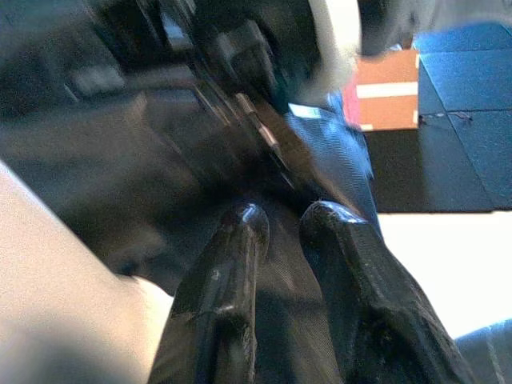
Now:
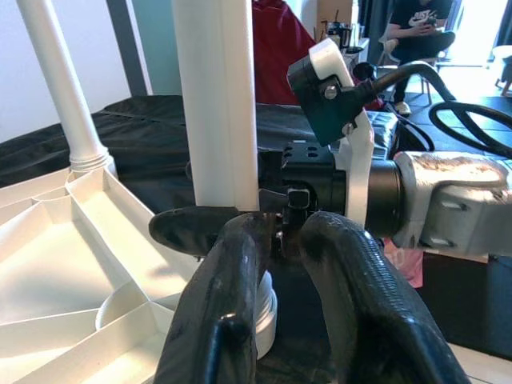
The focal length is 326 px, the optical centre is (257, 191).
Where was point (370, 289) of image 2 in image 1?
on the gripper
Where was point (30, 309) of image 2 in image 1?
out of view
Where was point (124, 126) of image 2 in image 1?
out of view
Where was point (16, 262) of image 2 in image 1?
out of view
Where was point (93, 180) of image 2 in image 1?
out of view
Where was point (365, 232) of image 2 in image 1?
on the gripper
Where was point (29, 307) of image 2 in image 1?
out of view
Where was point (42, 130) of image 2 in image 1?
out of view
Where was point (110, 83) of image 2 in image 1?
out of view
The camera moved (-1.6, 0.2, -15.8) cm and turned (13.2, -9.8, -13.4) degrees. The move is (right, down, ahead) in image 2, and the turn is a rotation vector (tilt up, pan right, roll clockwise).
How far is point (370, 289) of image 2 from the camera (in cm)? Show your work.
Match in image 1: it moves with the camera, so can't triangulate
Depth ≈ 6.2 cm
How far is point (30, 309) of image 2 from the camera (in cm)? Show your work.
Match in image 1: out of view, so can't triangulate
Depth ≈ 24.3 cm
